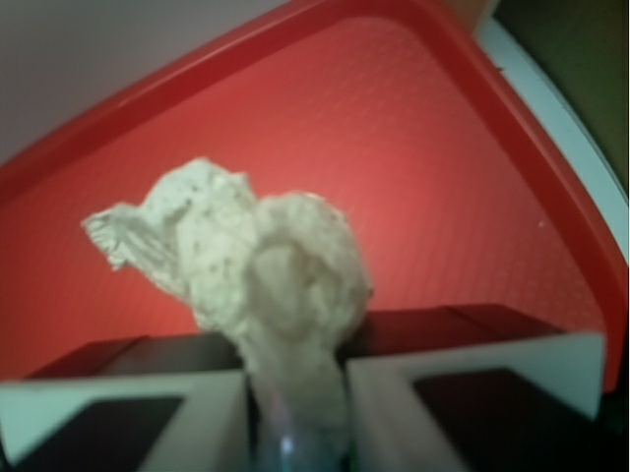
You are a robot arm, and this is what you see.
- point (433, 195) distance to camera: 7.1 inches
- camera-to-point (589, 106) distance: 6.9 inches
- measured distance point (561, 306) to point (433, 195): 3.6 inches
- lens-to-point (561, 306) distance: 6.4 inches
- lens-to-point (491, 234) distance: 6.9 inches
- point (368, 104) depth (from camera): 7.7 inches
